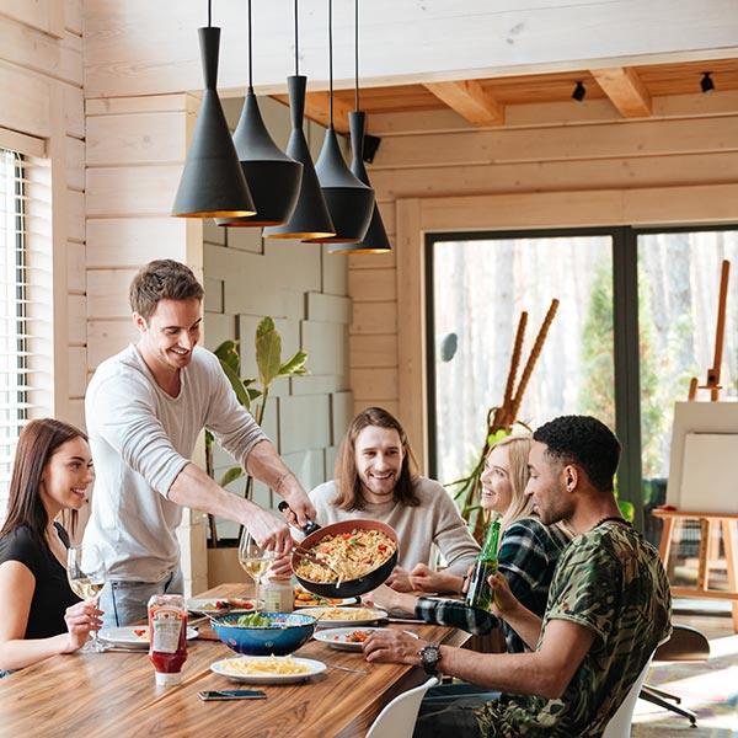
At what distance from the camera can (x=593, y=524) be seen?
2.43 meters

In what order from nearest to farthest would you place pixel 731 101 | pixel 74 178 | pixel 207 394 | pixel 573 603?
1. pixel 573 603
2. pixel 207 394
3. pixel 74 178
4. pixel 731 101

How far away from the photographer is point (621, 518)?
7.96 ft

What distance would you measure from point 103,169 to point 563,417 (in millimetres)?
2447

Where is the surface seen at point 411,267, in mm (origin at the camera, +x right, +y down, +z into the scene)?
(256, -612, 7336)

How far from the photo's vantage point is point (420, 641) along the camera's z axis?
2.64 metres

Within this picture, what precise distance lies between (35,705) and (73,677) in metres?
0.23

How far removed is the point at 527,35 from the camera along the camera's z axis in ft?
13.2

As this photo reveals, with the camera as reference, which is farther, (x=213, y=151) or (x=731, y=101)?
(x=731, y=101)

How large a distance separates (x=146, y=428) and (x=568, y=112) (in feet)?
15.4

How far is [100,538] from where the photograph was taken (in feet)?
10.4

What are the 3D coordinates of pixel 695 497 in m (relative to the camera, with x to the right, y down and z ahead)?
(1.70, 0.67, 6.32)

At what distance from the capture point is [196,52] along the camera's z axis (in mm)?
4332

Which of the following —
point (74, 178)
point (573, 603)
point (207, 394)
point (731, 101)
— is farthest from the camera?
point (731, 101)

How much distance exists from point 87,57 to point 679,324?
4116 millimetres

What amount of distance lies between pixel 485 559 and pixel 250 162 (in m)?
1.05

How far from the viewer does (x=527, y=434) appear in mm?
3686

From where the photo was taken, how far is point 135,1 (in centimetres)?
438

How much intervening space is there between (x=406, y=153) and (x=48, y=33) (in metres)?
3.47

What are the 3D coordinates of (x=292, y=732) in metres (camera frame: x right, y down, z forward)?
(-0.13, 0.63, 2.11)

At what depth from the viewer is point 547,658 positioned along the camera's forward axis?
224 centimetres

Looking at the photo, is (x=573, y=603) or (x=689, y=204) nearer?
(x=573, y=603)

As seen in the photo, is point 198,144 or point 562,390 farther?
point 562,390
